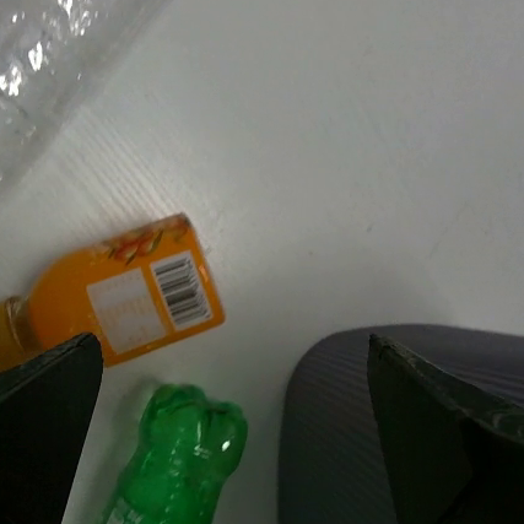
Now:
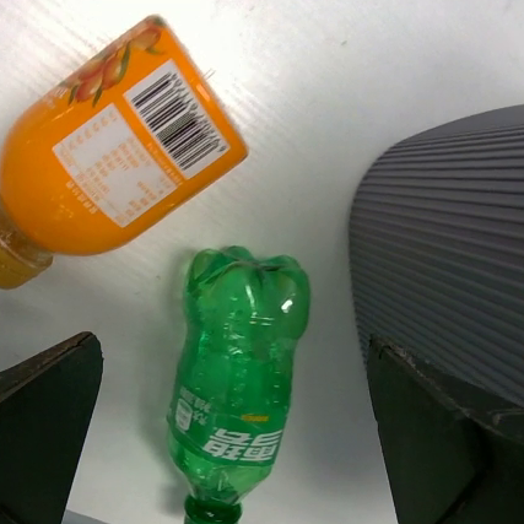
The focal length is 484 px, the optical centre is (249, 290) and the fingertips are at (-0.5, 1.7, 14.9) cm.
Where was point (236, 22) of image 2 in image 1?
[233, 221]
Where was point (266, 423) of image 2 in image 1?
out of view
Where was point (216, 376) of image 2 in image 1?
[153, 493]
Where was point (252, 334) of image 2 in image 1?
[191, 463]
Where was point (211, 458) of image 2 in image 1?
out of view
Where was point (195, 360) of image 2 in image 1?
[137, 475]
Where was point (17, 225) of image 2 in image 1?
[34, 332]
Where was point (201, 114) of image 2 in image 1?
[200, 290]
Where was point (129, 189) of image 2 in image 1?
[132, 329]
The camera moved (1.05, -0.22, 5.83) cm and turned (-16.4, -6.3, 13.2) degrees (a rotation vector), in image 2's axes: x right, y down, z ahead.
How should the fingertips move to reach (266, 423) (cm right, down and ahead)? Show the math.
Same point in image 1: out of view, so can't triangulate
Depth ≈ 22.3 cm
Right of the camera = (x - centre x) · depth / focal length = (266 - 249) · 22.3 / 484 = 0.8 cm
Down from the camera = (y - centre y) · depth / focal length = (423 - 290) · 22.3 / 484 = 6.1 cm
From the fingertips = (right, down, depth) - fingertips = (0.8, 6.1, 22.3) - (-0.5, 1.7, 14.9) = (1.3, 4.4, 7.4) cm
Between the fingers? no
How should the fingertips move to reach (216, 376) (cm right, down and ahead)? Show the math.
Same point in image 1: (153, 493)
Lens distortion: small
Without the rotation = (153, 493) rotated by (16.4, 6.3, -13.2) degrees = (242, 353)
Shift in x = 242 - 216 = 26 px
Pixels from centre = 242 - 249 = -7 px
Depth = (focal length · move right - pixels from centre · move ahead) / shift = (484 · 1.05 - (-7) · 5.83) / 26 = (508.2 - (-40.81)) / 26 = 549.01 / 26 = 21.1 cm
Right of the camera = (x - centre x) · depth / focal length = (216 - 249) · 21.1 / 484 = -1.4 cm
Down from the camera = (y - centre y) · depth / focal length = (376 - 290) · 21.1 / 484 = 3.7 cm
From the fingertips = (right, down, depth) - fingertips = (-1.4, 3.7, 21.1) - (-0.5, 1.7, 14.9) = (-0.9, 2.0, 6.2) cm
Between the fingers? no
